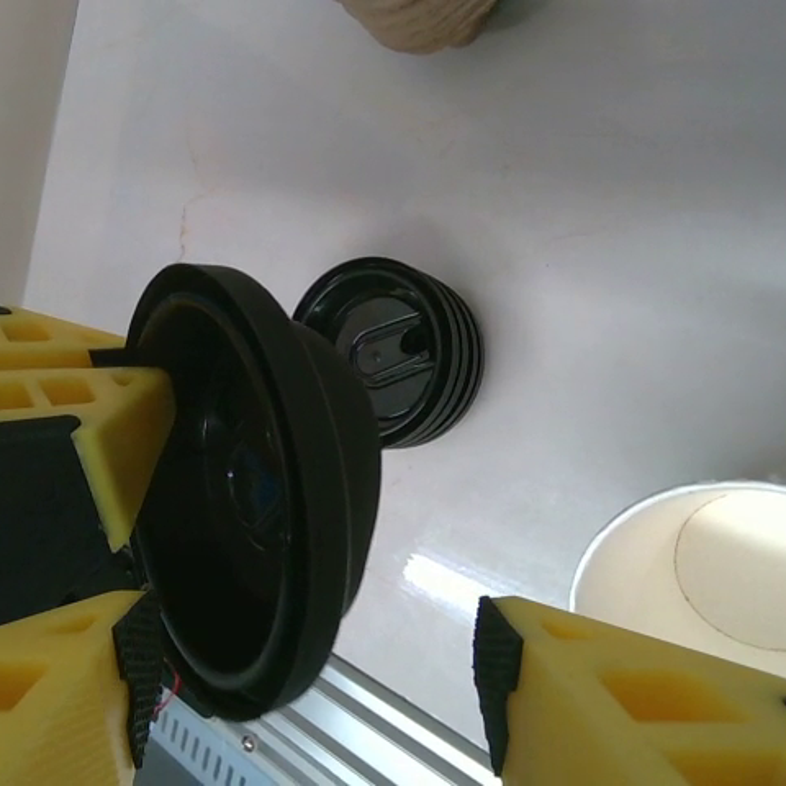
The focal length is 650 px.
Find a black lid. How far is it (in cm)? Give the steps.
Pixel: (408, 336)
Endpoints: (347, 262), (457, 421)
Apparent size = √((457 - 347)² + (421 - 262)²) = 193 px
Actual size ≈ 9.1 cm
Distance from the camera = focal length · actual size / apparent size = 650 · 9.1 / 193 = 30.6 cm
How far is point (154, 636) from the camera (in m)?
0.093
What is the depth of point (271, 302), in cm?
12.3
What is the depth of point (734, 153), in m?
0.260
